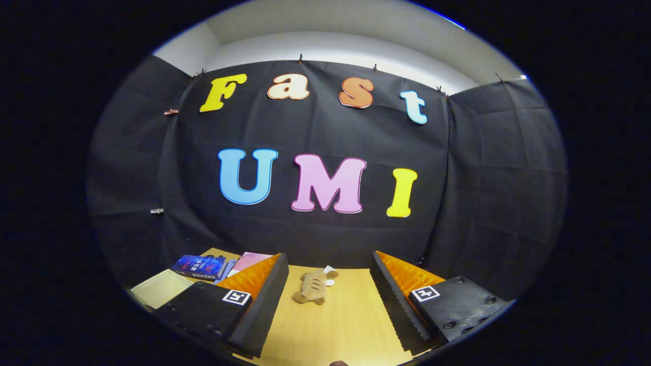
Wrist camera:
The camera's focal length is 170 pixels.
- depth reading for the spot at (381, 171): 85.7 centimetres
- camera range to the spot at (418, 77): 88.5 centimetres
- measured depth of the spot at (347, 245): 86.3 centimetres
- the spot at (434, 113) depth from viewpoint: 87.8 centimetres
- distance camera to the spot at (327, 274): 63.3 centimetres
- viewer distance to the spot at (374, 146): 84.1 centimetres
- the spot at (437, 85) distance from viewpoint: 90.8 centimetres
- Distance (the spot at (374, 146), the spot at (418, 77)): 90.5 centimetres
